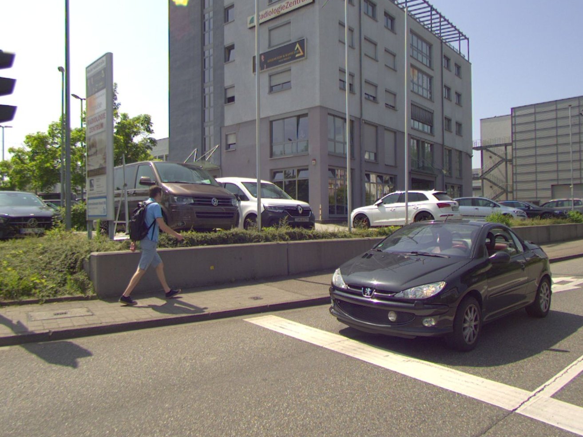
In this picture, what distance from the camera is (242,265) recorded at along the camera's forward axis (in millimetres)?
8562

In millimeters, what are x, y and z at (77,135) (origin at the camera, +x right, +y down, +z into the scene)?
(-11210, -4181, 22106)

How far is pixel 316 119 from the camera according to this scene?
87.2 ft

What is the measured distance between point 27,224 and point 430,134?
1430 inches

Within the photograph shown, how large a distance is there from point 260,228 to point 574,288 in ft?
20.7

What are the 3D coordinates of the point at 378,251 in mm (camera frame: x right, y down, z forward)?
(1125, 414, 5911)

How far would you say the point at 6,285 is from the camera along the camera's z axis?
607cm

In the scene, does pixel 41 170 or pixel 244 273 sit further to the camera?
pixel 41 170

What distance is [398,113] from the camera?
113 feet

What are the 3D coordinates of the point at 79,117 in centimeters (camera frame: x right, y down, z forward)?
(-1148, -526, 2290)

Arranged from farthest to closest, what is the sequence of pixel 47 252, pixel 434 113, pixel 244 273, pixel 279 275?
1. pixel 434 113
2. pixel 279 275
3. pixel 244 273
4. pixel 47 252

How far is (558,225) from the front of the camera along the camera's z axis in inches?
931

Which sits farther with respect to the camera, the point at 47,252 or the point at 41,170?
the point at 41,170

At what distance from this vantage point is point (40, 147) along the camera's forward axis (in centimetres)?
2634

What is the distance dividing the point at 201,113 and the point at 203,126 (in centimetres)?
94

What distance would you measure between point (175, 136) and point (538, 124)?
49.9 metres

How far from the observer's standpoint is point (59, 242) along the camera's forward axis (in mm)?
8409

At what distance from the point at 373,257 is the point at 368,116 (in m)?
26.6

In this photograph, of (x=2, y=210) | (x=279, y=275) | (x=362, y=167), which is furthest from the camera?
(x=362, y=167)

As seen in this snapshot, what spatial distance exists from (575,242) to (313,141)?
14.1 metres

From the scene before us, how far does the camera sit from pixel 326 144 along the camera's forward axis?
26.9m

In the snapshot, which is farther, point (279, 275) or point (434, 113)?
point (434, 113)

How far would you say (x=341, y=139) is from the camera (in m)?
30.3
